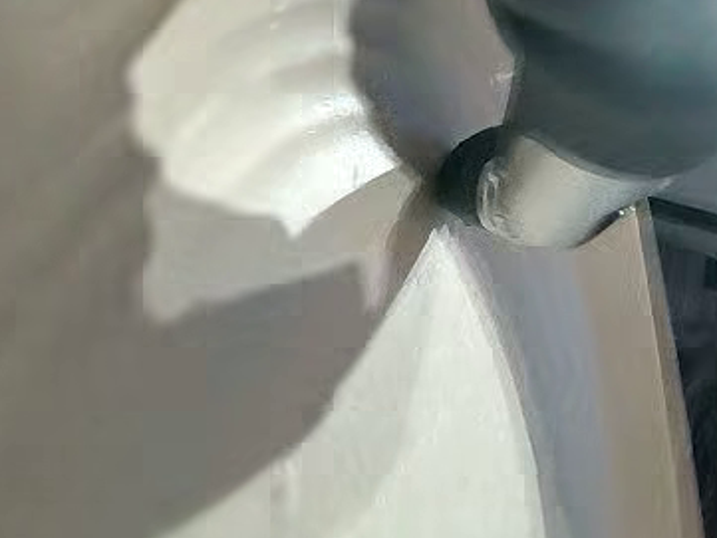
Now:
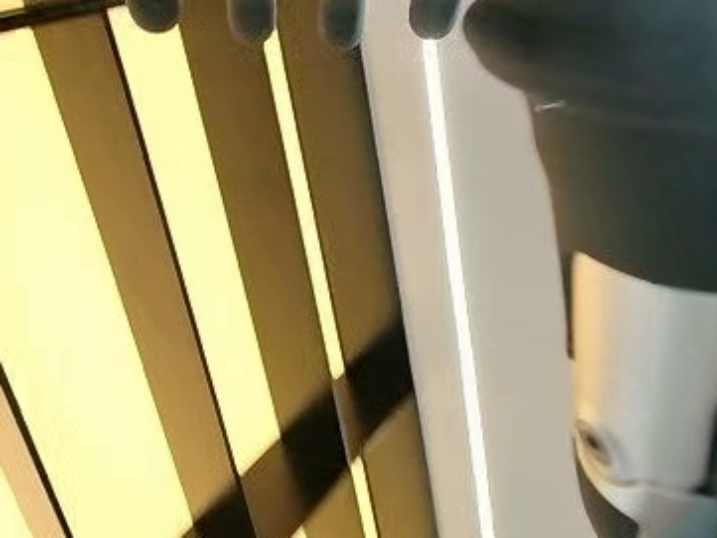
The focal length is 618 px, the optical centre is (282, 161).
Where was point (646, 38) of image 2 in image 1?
on the gripper
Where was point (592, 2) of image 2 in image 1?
on the gripper
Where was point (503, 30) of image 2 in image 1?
on the gripper
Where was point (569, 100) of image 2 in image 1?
on the gripper
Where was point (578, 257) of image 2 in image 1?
on the gripper
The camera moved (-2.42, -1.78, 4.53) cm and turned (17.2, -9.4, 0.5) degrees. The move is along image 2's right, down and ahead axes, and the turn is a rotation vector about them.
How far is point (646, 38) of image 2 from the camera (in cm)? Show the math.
Match in image 1: it moves with the camera, so can't triangulate
Depth by eye ≈ 5.7 cm
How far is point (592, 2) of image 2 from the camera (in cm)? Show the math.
Match in image 1: it moves with the camera, so can't triangulate
Depth by eye ≈ 5.9 cm
